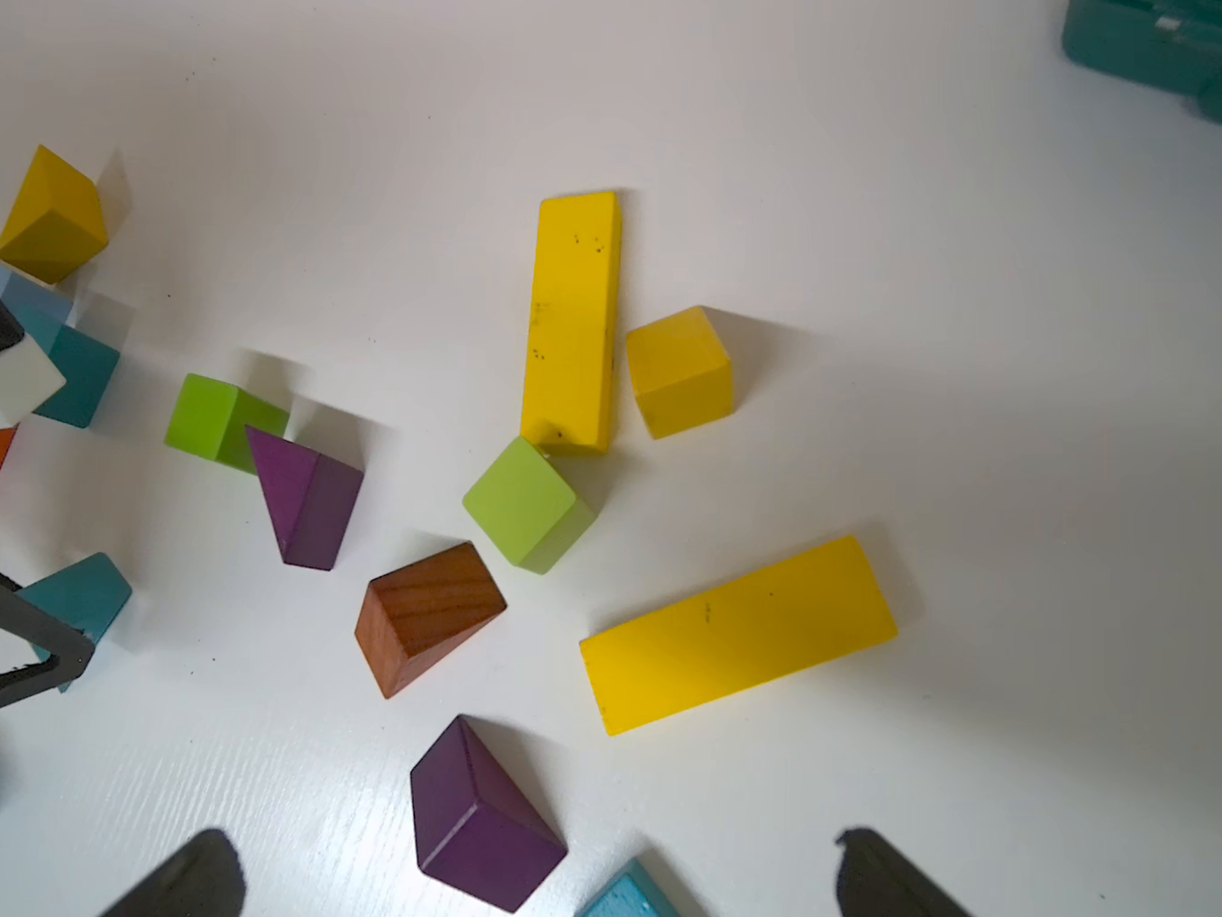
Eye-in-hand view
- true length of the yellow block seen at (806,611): 8.9 cm
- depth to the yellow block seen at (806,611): 18.1 cm
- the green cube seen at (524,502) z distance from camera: 19.7 cm
